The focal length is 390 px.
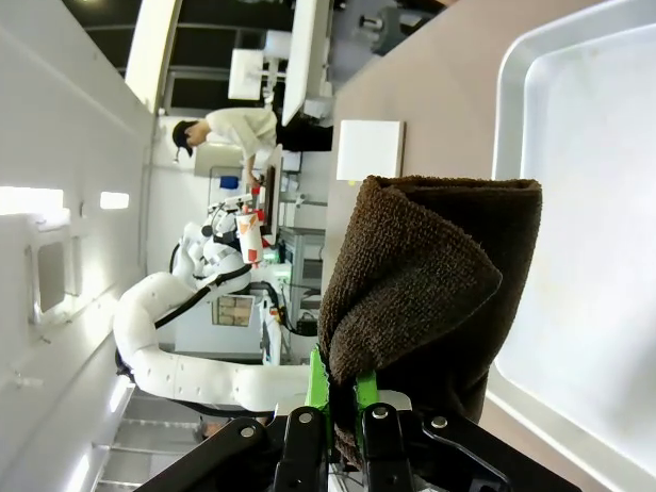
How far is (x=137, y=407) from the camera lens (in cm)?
402.5

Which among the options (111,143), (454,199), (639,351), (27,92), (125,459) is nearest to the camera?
(454,199)

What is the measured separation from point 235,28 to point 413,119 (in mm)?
5637

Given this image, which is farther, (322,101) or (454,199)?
(322,101)

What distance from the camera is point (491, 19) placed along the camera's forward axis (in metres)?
0.395

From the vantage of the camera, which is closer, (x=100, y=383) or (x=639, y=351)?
(x=639, y=351)

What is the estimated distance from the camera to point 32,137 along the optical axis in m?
2.023

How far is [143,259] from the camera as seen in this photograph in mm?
5032

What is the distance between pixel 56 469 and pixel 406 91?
3233 mm

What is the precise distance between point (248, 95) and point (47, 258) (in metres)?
3.318

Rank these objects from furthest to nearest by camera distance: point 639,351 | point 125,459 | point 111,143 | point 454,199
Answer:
point 111,143 > point 125,459 > point 639,351 > point 454,199

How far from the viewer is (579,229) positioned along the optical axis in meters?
0.281

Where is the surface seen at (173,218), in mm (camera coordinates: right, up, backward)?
(-2170, 388, -5162)

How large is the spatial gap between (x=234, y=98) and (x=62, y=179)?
2.767 m

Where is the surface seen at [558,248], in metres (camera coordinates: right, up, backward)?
(0.205, -0.001, -0.305)

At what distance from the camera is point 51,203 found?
7.917ft

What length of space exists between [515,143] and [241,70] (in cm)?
502.0

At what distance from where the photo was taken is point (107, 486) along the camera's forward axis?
250.0 cm

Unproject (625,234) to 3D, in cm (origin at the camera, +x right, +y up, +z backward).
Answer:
(22.5, 1.0, -23.3)

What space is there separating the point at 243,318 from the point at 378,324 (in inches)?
130.64

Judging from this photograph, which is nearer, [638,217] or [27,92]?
[638,217]

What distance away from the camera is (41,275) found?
225.7 centimetres

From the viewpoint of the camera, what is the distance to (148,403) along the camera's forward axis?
4163mm
